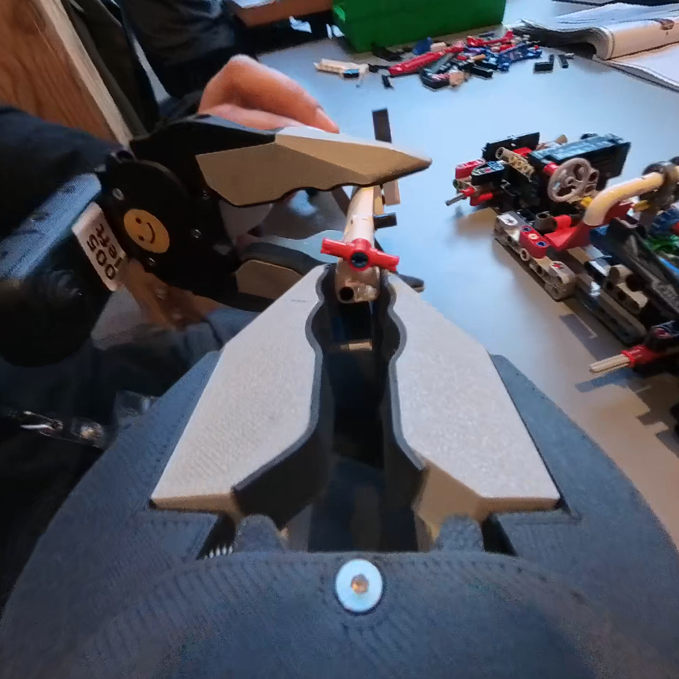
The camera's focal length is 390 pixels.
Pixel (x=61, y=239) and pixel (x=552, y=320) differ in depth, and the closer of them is pixel (x=61, y=239).
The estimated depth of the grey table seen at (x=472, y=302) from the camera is 0.221 m.
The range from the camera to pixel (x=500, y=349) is 0.196 m.
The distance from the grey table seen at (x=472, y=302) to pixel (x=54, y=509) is 0.230 m.
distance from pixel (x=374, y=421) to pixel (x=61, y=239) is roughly 0.156 m
